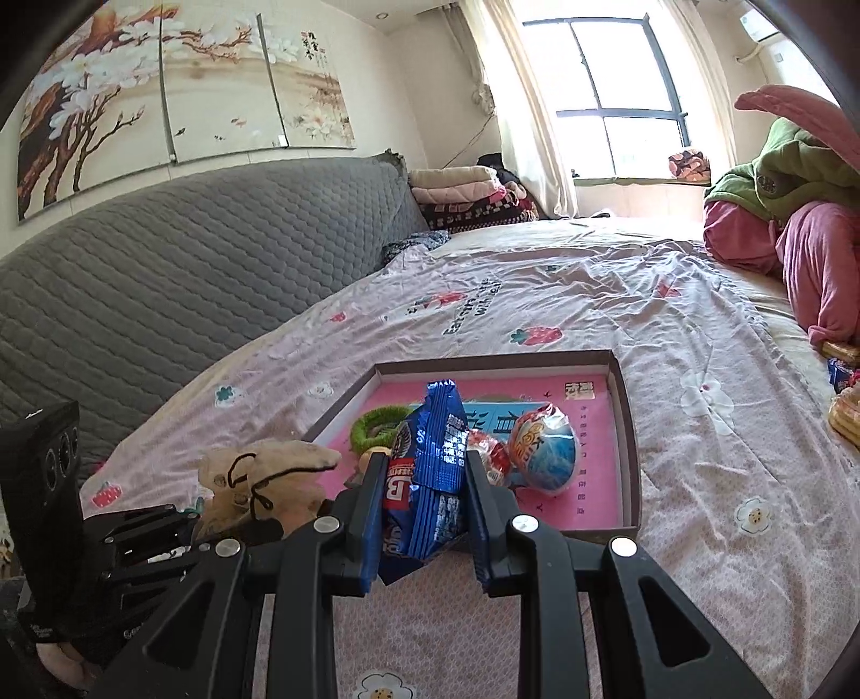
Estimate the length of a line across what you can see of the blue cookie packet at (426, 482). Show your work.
Actual size: about 2.6 cm
Edges: (386, 480), (464, 485)
Apparent size = sqrt((464 - 386)^2 + (485 - 480)^2) = 78 px
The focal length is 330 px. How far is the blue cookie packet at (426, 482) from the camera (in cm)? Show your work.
Distance = focal length * actual size / apparent size = 330 * 2.6 / 78 = 11.0 cm
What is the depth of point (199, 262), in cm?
69.1
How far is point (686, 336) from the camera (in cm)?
33.9
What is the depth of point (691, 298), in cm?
41.1
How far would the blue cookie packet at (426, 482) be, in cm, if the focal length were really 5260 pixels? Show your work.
Distance = focal length * actual size / apparent size = 5260 * 2.6 / 78 = 175.3 cm
